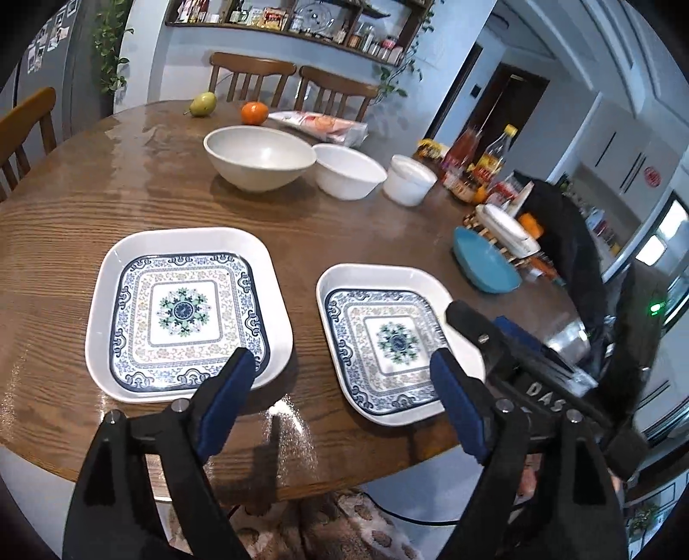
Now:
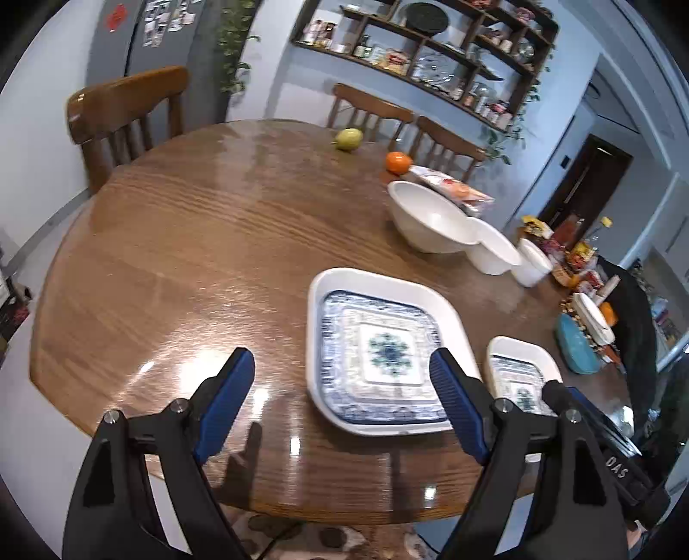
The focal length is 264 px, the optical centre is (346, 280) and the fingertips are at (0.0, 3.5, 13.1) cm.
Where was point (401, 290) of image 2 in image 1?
[204, 239]
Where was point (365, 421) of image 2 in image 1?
[149, 388]
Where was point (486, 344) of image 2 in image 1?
[320, 277]
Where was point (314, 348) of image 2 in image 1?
[100, 321]
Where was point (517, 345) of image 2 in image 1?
[378, 272]
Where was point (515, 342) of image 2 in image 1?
[374, 268]
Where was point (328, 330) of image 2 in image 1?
[123, 299]
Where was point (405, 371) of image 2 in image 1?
[199, 326]
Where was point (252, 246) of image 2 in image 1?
[80, 238]
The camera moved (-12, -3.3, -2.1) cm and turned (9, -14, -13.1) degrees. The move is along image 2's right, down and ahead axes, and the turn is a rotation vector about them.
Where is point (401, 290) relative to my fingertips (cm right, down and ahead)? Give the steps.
Match in image 1: (204, 239)
Lens distortion: too large to triangulate
Depth ≈ 25.8 cm
Right of the camera = (x - centre x) × depth / focal length = (401 - 346) × 25.8 / 264 = 5.4 cm
Down from the camera = (y - centre y) × depth / focal length = (290 - 280) × 25.8 / 264 = 1.0 cm
From the fingertips = (right, down, depth) - fingertips = (5.4, 1.0, 25.8) - (0.0, 3.5, 13.1) = (5.4, -2.5, 12.7) cm
Would the fingertips close on that exact spot? no
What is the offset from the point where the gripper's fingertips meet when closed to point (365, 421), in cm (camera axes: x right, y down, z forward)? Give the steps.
Match in image 1: (149, 388)
Lens distortion: too large to triangulate
Depth ≈ 16.2 cm
Right of the camera ≈ 1.3 cm
Down from the camera ≈ 9.6 cm
From the fingertips = (right, down, depth) - fingertips = (1.3, 9.6, 16.2) - (0.0, 3.5, 13.1) = (1.3, 6.1, 3.1) cm
Would the fingertips close on that exact spot? no
